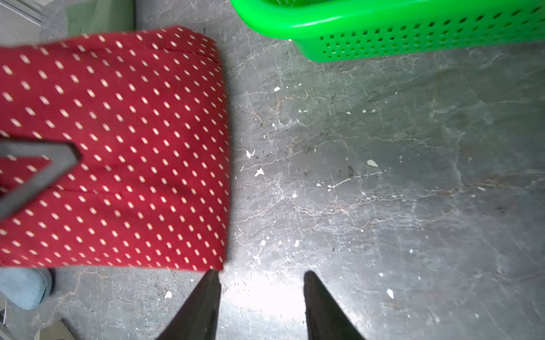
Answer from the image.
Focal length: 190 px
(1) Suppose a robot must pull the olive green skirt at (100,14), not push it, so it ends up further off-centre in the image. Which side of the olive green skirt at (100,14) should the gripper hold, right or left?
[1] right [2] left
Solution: [2]
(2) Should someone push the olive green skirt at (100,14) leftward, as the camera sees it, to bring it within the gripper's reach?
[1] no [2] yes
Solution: [1]
